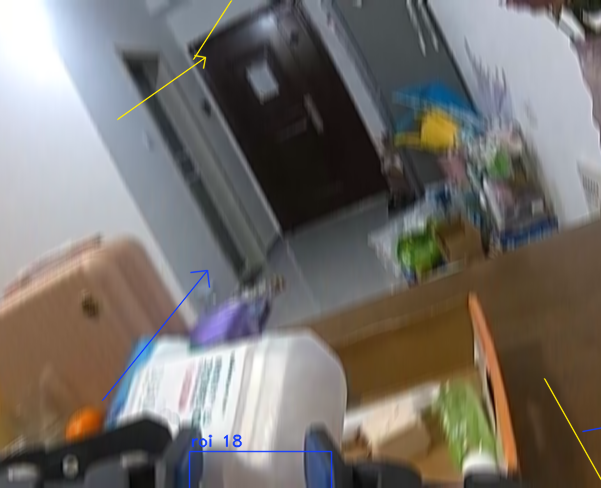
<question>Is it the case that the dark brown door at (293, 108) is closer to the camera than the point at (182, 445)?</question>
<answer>Nope</answer>
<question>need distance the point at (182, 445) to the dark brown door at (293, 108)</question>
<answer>4.90 metres</answer>
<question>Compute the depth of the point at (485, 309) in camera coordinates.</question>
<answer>0.55 metres</answer>
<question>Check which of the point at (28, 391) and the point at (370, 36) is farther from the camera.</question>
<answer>The point at (370, 36)</answer>
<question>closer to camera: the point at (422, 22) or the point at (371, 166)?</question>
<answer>The point at (422, 22)</answer>
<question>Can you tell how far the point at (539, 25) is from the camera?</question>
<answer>1.27 metres</answer>
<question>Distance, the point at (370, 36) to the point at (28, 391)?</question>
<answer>2.77 metres</answer>
